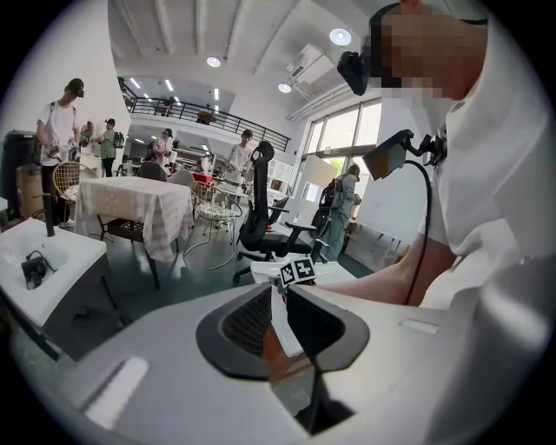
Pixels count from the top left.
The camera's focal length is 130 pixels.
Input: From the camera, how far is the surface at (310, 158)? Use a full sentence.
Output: Along the camera's viewing axis, the surface at (310, 158) is 2.90 m out.
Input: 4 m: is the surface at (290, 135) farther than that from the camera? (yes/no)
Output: yes
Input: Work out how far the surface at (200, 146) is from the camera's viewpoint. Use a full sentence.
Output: From the viewpoint of this photo, the surface at (200, 146) is 4.96 m away.
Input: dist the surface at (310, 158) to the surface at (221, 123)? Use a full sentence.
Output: The distance of the surface at (310, 158) from the surface at (221, 123) is about 4.37 m.
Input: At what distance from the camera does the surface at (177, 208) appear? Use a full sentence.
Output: From where the picture was taken, the surface at (177, 208) is about 0.83 m away.
